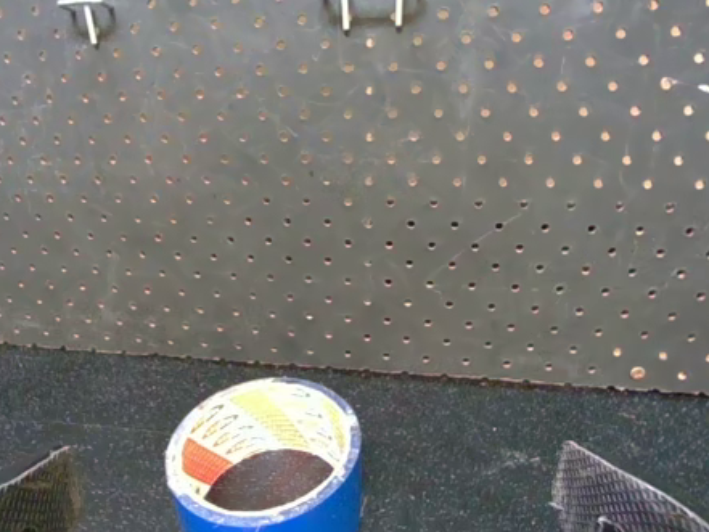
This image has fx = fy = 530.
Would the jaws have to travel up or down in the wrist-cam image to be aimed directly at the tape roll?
Down
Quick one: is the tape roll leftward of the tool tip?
Yes
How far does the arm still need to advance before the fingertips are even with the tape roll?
Approximately 13.9 centimeters
